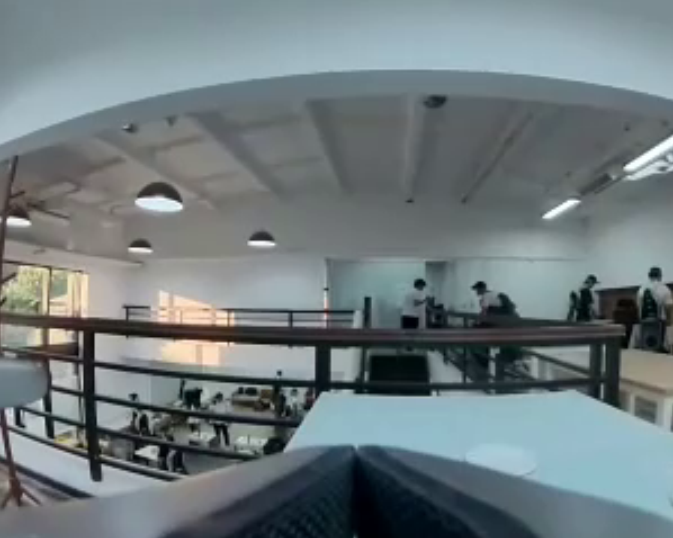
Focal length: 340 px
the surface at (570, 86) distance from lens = 131 centimetres
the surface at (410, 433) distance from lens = 82 centimetres
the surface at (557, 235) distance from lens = 517 centimetres
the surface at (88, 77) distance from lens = 169 centimetres
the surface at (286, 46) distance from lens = 151 centimetres
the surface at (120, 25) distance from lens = 171 centimetres
